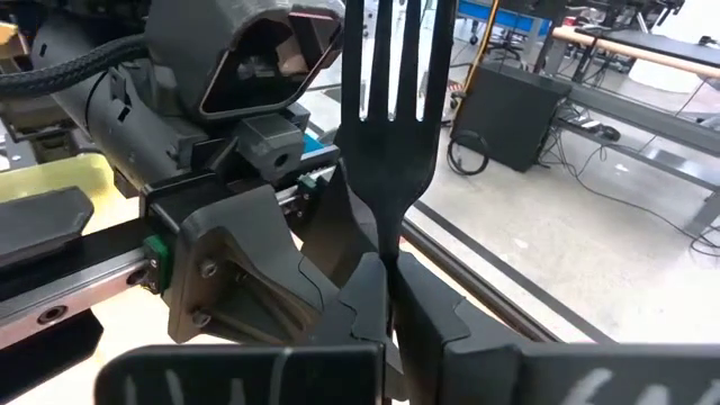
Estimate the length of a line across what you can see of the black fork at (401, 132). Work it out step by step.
Physical size ~ 2.6 cm
Endpoints: (340, 127), (438, 135)
Size in pixels = sqrt((438 - 340)**2 + (135 - 127)**2) = 98 px
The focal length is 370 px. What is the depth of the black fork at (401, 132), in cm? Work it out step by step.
Depth = focal length * physical size / size in pixels = 370 * 2.6 / 98 = 9.8 cm
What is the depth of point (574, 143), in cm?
281.5
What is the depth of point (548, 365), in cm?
3.4
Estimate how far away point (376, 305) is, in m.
0.07
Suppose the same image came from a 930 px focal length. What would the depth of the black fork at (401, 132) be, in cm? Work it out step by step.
Depth = focal length * physical size / size in pixels = 930 * 2.6 / 98 = 24.7 cm
